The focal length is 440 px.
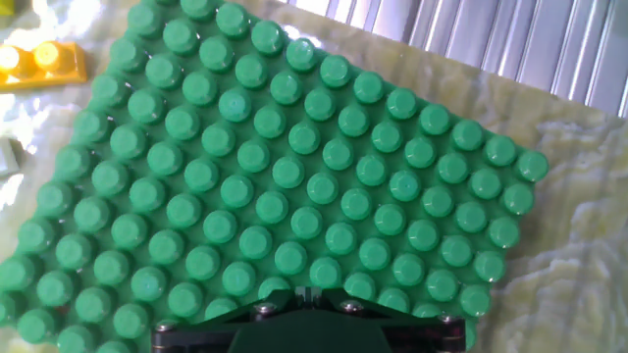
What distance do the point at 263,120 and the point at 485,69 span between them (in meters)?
0.241

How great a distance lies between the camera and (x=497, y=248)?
0.386 meters

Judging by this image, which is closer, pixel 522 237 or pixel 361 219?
pixel 361 219

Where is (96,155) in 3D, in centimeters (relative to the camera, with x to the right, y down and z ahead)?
(-17.9, -1.4, 36.3)

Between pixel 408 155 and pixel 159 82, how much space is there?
0.703ft

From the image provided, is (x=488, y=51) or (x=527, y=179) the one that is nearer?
(x=527, y=179)

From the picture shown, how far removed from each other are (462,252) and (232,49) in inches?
10.20

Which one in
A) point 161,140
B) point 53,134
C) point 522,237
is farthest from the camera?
point 522,237

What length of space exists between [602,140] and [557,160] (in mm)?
55

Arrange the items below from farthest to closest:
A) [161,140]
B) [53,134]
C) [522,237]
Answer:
[522,237] > [53,134] > [161,140]

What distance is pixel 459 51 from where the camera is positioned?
453 mm

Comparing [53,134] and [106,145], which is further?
[53,134]

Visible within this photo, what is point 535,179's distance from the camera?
0.382 m

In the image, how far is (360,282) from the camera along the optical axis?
1.203 feet

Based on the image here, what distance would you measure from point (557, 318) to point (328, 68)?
34.0 centimetres

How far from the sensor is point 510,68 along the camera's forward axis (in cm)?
45.7

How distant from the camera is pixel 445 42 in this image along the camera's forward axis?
17.79 inches

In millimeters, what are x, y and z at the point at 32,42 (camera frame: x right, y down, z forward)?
(-264, -121, 414)

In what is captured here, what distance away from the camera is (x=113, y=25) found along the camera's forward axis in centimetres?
42.2

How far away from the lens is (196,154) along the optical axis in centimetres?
36.7

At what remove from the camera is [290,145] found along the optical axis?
14.56 inches

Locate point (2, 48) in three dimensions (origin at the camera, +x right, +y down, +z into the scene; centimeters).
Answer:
(-26.7, -10.6, 37.6)

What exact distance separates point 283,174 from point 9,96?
269mm
